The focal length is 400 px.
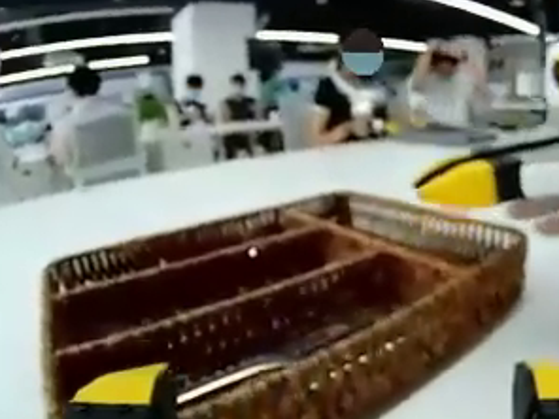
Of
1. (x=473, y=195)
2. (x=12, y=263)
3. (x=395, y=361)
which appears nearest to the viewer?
(x=395, y=361)

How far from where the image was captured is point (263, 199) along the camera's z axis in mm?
697

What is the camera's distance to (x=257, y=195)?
728mm

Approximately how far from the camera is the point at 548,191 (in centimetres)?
20.8

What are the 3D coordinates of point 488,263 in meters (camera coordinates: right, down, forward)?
(0.140, 0.037, 0.242)

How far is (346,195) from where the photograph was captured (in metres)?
0.472

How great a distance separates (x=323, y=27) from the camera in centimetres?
431.6

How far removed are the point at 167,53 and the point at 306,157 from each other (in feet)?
13.296

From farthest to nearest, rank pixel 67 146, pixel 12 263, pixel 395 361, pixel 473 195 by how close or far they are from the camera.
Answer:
pixel 67 146 → pixel 12 263 → pixel 473 195 → pixel 395 361

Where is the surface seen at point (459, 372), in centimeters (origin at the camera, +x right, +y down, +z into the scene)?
(10.8, 10.1, 21.2)

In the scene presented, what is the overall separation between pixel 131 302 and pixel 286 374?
0.547 ft

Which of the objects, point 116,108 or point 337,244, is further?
point 116,108

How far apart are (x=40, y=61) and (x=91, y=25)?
719mm

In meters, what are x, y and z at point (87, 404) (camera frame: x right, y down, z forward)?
(-0.050, 0.049, 0.085)

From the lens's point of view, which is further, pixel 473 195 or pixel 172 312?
pixel 172 312

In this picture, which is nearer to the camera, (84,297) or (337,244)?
(84,297)

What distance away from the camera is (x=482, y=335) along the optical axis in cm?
24.5

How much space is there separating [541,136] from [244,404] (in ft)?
0.844

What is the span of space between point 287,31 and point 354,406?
15.336 ft

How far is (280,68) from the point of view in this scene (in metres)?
4.215

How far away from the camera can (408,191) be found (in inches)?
25.95

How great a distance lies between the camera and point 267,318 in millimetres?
251
